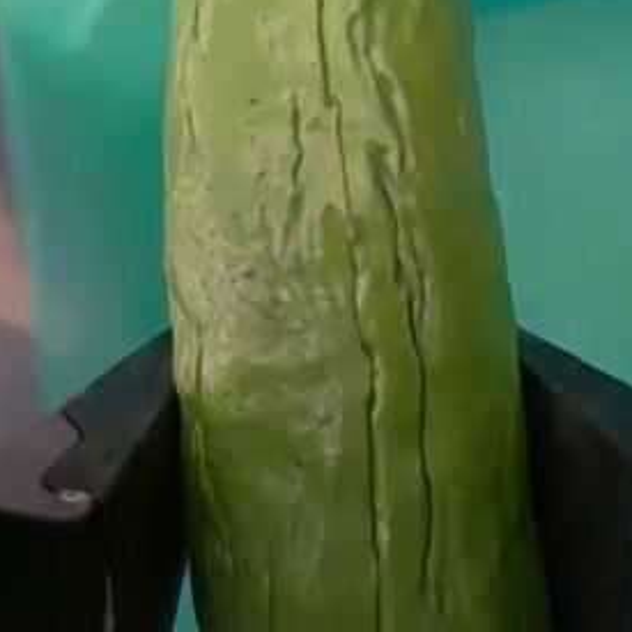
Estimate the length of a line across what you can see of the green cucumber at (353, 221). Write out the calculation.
Actual size ≈ 3.7 cm
Edges: (167, 242), (494, 206)
Apparent size = √((494 - 167)² + (242 - 206)²) = 329 px
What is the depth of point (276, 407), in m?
0.075
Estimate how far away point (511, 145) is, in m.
0.168
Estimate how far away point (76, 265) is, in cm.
18.9
